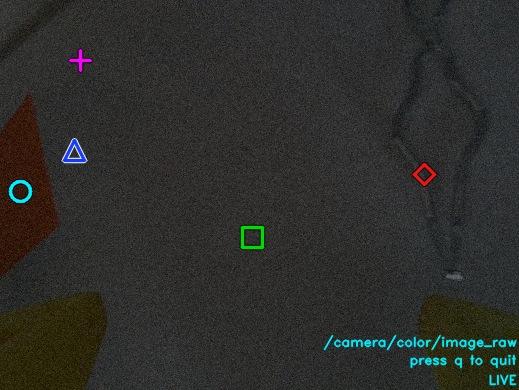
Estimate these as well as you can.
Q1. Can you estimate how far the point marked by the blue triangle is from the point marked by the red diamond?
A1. I'd say 34.9 cm.

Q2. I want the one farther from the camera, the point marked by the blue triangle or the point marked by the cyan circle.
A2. The point marked by the cyan circle is the farther one.

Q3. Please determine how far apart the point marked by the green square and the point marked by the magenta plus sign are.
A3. About 30.0 cm, straight-line.

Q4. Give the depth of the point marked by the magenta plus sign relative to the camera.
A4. The camera is 35.8 cm from the point marked by the magenta plus sign.

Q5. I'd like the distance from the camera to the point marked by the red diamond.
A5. I'd estimate 17.0 cm.

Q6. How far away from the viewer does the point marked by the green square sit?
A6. 22.6 cm.

